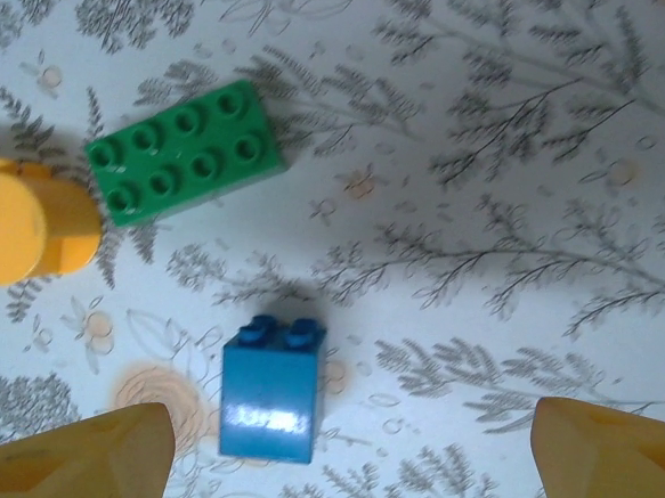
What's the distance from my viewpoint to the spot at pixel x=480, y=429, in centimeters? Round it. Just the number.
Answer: 17
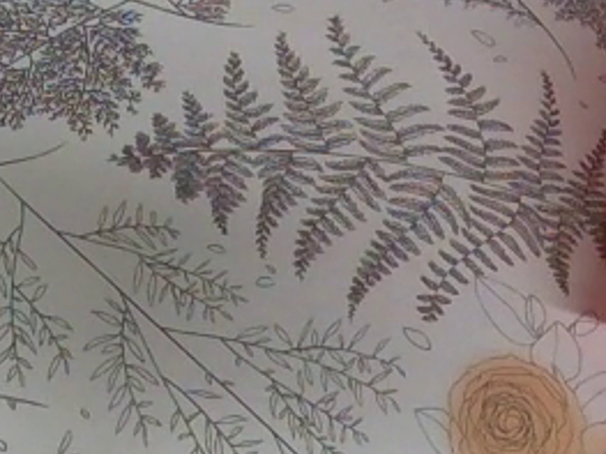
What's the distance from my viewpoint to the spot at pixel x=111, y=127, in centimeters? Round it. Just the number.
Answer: 27
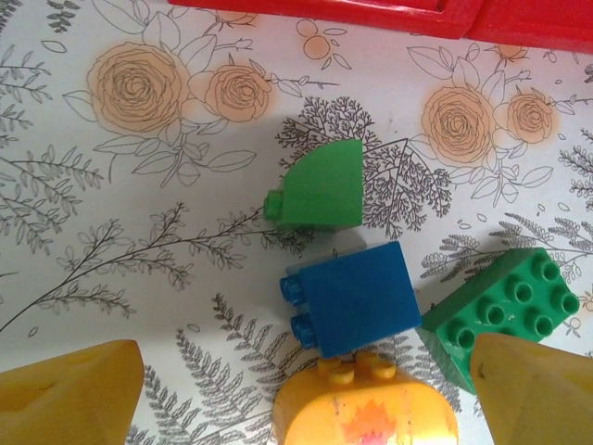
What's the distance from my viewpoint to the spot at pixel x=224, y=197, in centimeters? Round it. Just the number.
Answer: 15
